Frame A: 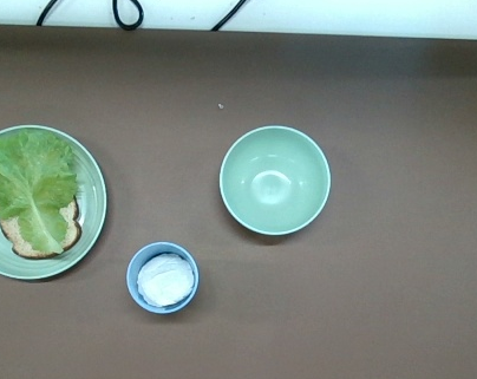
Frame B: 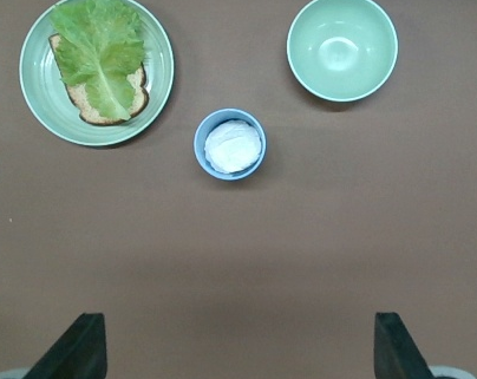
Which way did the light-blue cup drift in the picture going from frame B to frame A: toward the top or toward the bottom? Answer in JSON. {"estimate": "toward the bottom"}
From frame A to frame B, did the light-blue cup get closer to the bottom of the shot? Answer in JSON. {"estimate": "no"}
